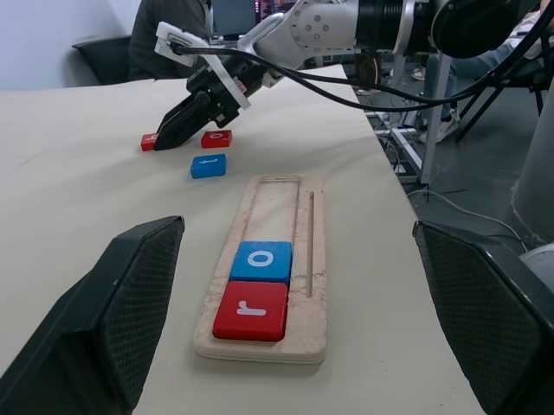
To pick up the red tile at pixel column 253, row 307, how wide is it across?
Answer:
~3.0 centimetres
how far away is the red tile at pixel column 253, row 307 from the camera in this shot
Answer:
~15.2 centimetres
